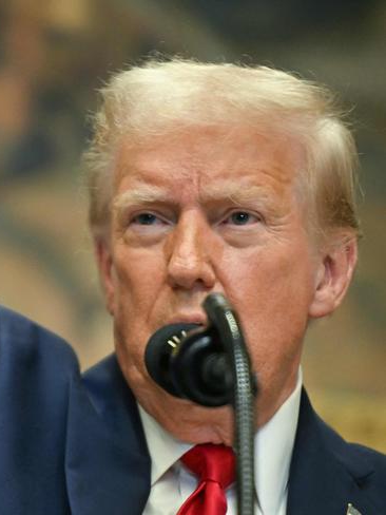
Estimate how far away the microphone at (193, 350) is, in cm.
167.4
